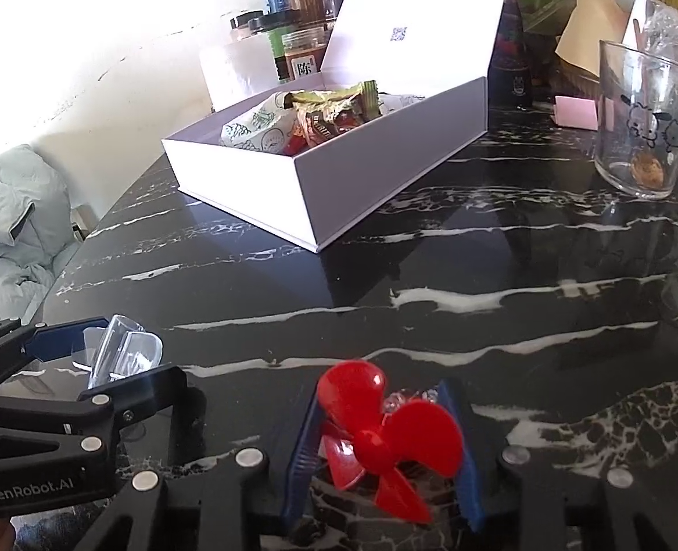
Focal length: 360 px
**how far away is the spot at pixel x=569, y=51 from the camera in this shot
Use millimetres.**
308

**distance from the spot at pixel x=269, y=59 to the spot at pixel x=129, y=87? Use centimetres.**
45.5

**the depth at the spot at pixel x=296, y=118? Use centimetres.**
28.7

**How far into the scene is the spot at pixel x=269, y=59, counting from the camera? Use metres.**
0.366

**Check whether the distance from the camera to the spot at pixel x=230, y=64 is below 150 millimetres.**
no

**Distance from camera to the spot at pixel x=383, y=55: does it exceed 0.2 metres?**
yes

